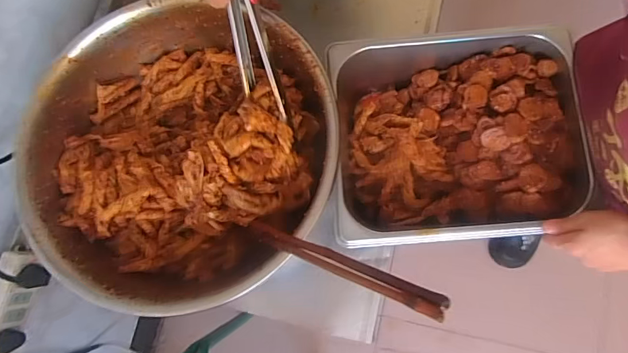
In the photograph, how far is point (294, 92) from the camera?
626mm

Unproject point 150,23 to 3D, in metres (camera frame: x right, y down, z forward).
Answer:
(-0.219, -0.211, 0.588)

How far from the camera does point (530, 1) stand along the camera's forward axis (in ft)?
4.10

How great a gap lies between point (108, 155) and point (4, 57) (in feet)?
0.67

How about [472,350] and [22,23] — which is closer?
[22,23]

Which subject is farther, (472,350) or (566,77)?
(472,350)

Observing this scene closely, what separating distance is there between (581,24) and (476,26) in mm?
317

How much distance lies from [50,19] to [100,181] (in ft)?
0.96

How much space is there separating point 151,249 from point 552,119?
1.811 feet

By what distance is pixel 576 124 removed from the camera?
50.4 cm

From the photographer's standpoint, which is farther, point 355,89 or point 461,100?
point 355,89

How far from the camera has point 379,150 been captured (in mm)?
593

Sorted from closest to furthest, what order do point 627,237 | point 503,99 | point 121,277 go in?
point 627,237, point 503,99, point 121,277

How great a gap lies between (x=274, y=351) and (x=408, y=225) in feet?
2.56

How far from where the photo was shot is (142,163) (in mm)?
568

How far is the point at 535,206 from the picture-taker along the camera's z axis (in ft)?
1.67

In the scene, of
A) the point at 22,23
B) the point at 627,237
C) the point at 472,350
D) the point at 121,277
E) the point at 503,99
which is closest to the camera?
the point at 627,237

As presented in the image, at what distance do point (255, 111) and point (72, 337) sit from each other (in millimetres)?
677

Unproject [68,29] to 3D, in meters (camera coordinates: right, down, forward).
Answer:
(-0.382, -0.235, 0.694)

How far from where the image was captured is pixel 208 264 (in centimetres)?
61.7

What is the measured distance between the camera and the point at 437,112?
580mm

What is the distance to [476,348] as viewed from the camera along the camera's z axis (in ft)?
3.73

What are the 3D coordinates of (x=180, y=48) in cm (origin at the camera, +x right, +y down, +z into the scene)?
(-19.7, -19.5, 64.8)
